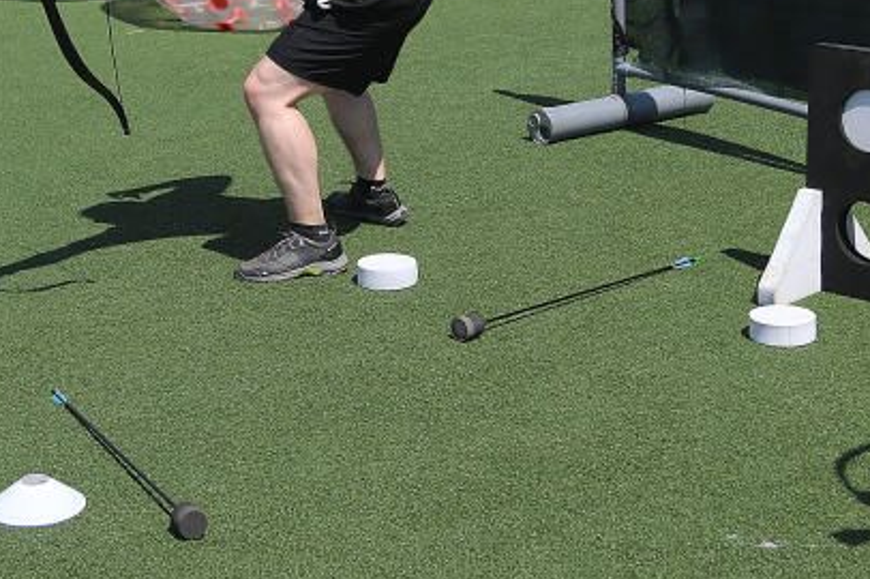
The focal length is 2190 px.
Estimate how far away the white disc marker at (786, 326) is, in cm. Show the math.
Edge pixels: (746, 325), (817, 328)
Physical span across the view: about 21.3 cm
Apparent span = sqrt((817 - 746)^2 + (328 - 325)^2) = 71 px
Depth = focal length * physical span / apparent span = 2190 * 21.3 / 71 = 657.0 cm
